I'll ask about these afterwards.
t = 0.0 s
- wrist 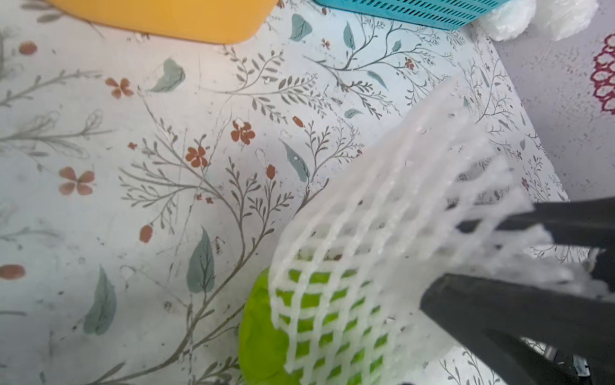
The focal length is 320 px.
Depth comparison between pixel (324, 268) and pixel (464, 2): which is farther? Pixel (464, 2).
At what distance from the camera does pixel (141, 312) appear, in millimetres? Roughly 138 millimeters.
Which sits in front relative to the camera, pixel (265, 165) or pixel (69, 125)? Pixel (69, 125).
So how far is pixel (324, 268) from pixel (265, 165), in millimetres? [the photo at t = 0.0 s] Roughly 110 millimeters.
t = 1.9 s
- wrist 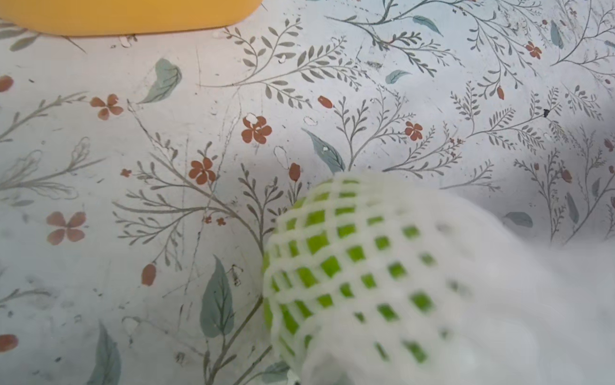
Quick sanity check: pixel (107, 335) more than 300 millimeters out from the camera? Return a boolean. False
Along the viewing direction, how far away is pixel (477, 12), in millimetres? Roughly 272 millimeters.
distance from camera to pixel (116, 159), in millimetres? Roughly 141 millimeters.
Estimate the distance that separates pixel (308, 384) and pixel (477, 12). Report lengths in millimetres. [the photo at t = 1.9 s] Roughly 304 millimeters.
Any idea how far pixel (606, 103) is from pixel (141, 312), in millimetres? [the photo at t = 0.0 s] Roughly 677 millimeters.
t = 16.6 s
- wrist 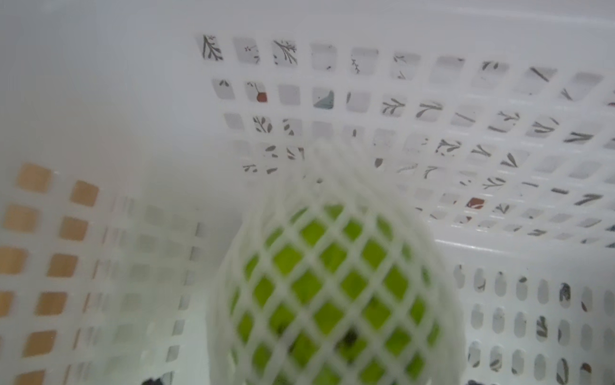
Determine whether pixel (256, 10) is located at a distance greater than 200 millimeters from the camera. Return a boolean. False
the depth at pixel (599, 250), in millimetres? Roughly 125 millimeters.
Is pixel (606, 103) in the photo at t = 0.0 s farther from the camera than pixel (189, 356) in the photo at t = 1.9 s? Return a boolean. True
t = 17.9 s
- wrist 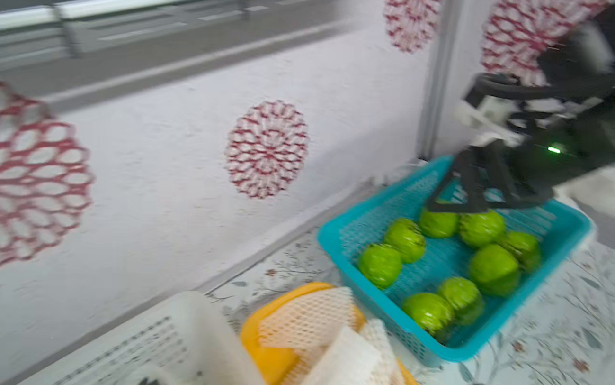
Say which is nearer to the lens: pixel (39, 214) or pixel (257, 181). Pixel (39, 214).
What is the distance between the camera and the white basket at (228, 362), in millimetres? Roughly 352 millimeters.
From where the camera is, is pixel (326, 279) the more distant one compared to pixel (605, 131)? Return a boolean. True
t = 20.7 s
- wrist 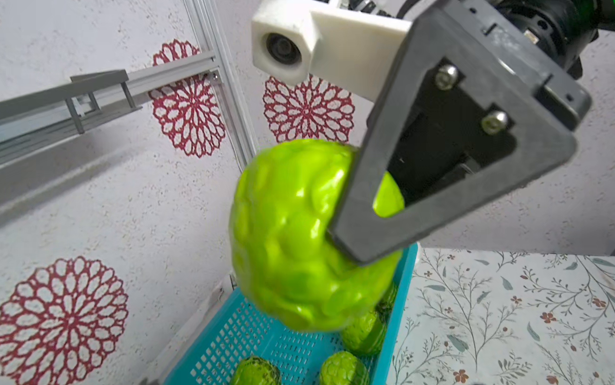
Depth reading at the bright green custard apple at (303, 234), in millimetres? Roughly 96 millimeters.
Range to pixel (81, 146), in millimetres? Roughly 475 millimeters.
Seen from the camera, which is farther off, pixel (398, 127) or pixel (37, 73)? Pixel (37, 73).
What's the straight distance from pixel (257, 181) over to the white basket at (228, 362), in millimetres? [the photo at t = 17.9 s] Roughly 290 millimeters.
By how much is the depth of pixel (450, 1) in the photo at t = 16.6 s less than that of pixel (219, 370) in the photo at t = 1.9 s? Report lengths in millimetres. 57 millimeters.
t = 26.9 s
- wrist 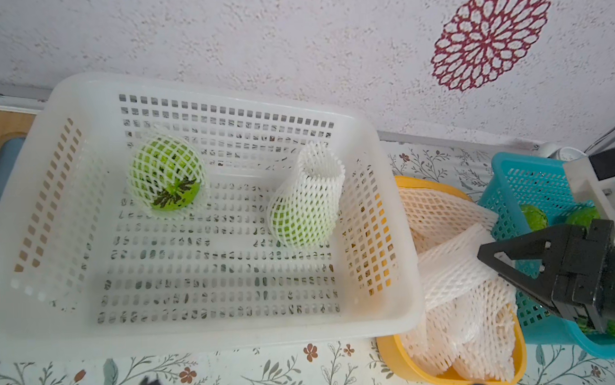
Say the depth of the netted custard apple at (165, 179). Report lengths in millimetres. Roughly 340 millimeters.
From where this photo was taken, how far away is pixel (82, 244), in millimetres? Roughly 320 millimeters.
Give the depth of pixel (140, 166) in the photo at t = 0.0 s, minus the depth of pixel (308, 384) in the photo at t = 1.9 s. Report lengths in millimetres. 86 millimeters.
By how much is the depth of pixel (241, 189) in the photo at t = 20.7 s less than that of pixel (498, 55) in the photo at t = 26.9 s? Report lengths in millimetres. 402 millimeters.
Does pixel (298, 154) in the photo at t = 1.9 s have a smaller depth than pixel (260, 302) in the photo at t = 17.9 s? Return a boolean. True
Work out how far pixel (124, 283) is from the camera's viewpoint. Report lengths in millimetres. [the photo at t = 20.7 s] Roughly 508 millimeters.
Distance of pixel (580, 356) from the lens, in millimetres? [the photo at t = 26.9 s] Roughly 417 millimeters.
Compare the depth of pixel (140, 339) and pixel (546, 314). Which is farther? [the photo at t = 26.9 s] Pixel (546, 314).
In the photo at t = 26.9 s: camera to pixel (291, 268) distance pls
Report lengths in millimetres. Roughly 383 millimeters.
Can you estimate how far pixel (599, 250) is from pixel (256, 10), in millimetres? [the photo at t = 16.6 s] Roughly 153 millimeters.
